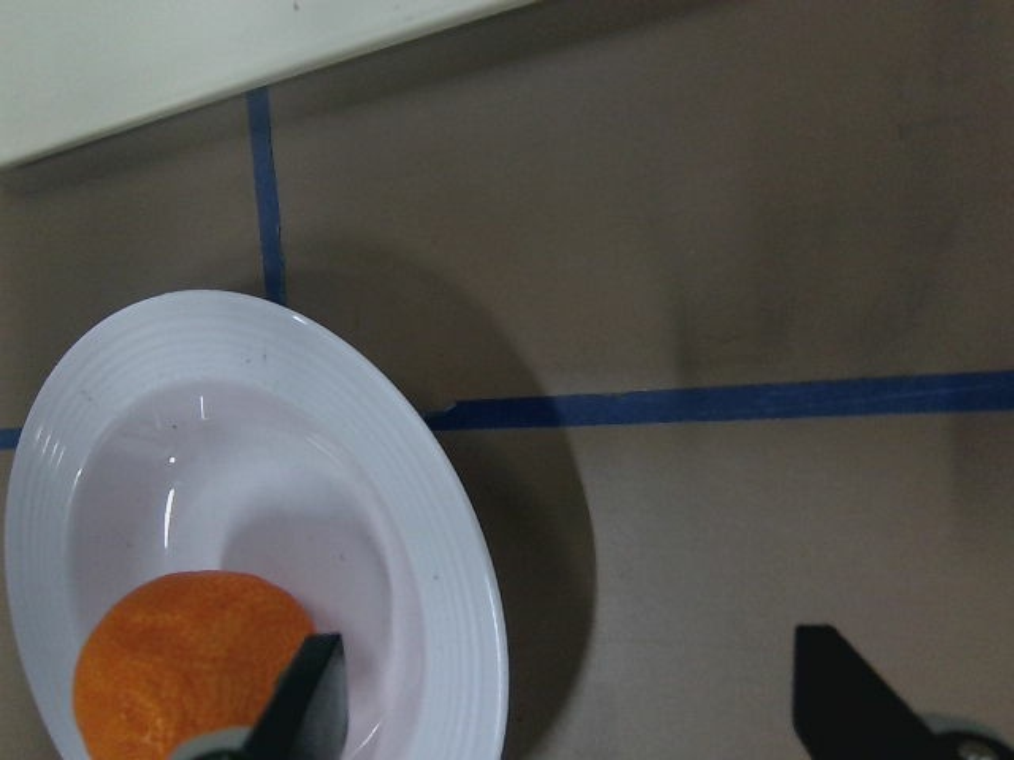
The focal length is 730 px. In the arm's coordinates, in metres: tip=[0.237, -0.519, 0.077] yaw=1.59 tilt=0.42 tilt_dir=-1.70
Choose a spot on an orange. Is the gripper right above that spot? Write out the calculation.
Orange: pixel (184, 661)
Going straight down, the gripper lands at: (643, 565)
Offset right in the image: about -0.123 m
Offset up in the image: about -0.025 m
Image right, in the arm's axes = (cos(yaw), sin(yaw)) = (cos(1.59), sin(1.59)) = (-0.019, 1.000)
Image up, in the arm's axes = (-sin(yaw), cos(yaw)) = (-1.000, -0.019)
Move = offset right * image right + offset up * image up = -0.123 * (-0.019, 1.000) + (-0.025) * (-1.000, -0.019) = (0.027, -0.123) m
New position = tip + move = (0.237, -0.519) + (0.027, -0.123) = (0.264, -0.642) m
Length of the move = sqrt(0.027^2 + (-0.123)^2) = 0.126 m
Lined up (within 0.02 m)? 0.126 >= 0.02, so no
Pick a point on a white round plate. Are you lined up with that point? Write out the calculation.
White round plate: pixel (209, 431)
Going straight down, the gripper lands at: (643, 565)
Offset right in the image: about -0.155 m
Offset up in the image: about 0.039 m
Image right, in the arm's axes = (cos(yaw), sin(yaw)) = (cos(1.59), sin(1.59)) = (-0.019, 1.000)
Image up, in the arm's axes = (-sin(yaw), cos(yaw)) = (-1.000, -0.019)
Move = offset right * image right + offset up * image up = -0.155 * (-0.019, 1.000) + 0.039 * (-1.000, -0.019) = (-0.036, -0.156) m
New position = tip + move = (0.237, -0.519) + (-0.036, -0.156) = (0.201, -0.675) m
Length of the move = sqrt((-0.036)^2 + (-0.156)^2) = 0.160 m
Lined up (within 0.02 m)? 0.160 >= 0.02, so no
